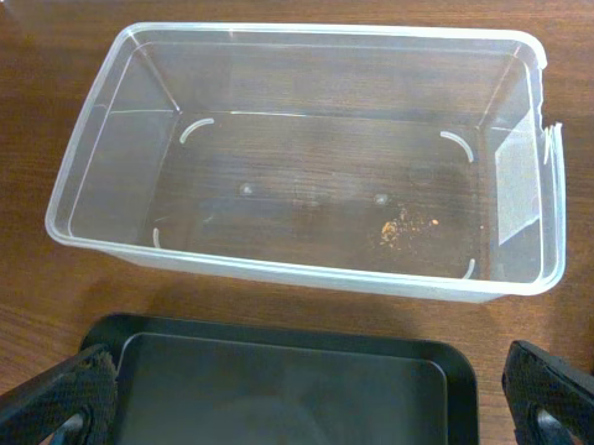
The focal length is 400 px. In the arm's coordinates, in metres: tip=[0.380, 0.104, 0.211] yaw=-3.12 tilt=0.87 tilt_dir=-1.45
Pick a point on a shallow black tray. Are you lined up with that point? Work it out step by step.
Shallow black tray: at (225, 383)
Where the gripper would land if it went straight down: (345, 385)
Gap right in the picture ~ -0.090 m
Gap up in the picture ~ 0.000 m
Picture right, in the arm's axes = (cos(yaw), sin(yaw)) = (cos(-3.12), sin(-3.12)) = (-1.000, -0.022)
Picture up, in the arm's axes = (-sin(yaw), cos(yaw)) = (0.022, -1.000)
Move = gap right * picture right + gap up * picture up = -0.090 * (-1.000, -0.022) + 0.000 * (0.022, -1.000) = (0.090, 0.002) m
Target = tip + move = (0.380, 0.104) + (0.090, 0.002) = (0.470, 0.106) m
Length of the move = sqrt(0.090**2 + 0.002**2) = 0.090 m
Lined up (within 0.02 m)? 0.090 >= 0.02, so no
